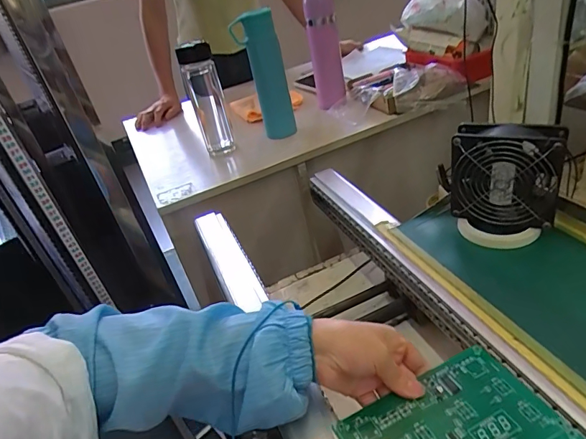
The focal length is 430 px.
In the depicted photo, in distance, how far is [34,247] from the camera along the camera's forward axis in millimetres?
1036

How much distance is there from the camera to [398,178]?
38.30 inches

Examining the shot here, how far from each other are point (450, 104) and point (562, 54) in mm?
274

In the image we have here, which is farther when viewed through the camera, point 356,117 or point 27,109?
point 27,109

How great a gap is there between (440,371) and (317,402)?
0.406 ft

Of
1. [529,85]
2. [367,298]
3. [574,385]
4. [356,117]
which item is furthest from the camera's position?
[356,117]

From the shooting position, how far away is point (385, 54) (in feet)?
4.595

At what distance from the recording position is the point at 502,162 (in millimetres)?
532

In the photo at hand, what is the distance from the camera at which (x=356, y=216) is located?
68.7 cm

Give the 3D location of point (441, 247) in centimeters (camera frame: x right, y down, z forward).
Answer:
(20.2, 3.9, 59.2)

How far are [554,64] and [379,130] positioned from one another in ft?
1.086

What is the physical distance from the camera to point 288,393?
1.208ft

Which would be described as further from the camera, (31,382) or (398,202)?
(398,202)

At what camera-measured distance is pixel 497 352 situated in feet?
1.440

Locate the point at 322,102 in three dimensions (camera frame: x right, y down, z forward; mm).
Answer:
(70, -277, 1027)

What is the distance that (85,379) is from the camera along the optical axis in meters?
0.348

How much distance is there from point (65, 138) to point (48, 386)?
33.50 inches

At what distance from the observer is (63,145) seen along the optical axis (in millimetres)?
1058

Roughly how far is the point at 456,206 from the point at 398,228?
3.24 inches

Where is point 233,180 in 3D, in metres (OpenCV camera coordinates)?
(-0.109, -0.071, 0.793)

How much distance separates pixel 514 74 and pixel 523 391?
0.537m

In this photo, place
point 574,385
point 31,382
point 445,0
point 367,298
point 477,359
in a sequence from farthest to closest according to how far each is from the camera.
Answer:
1. point 445,0
2. point 367,298
3. point 477,359
4. point 574,385
5. point 31,382
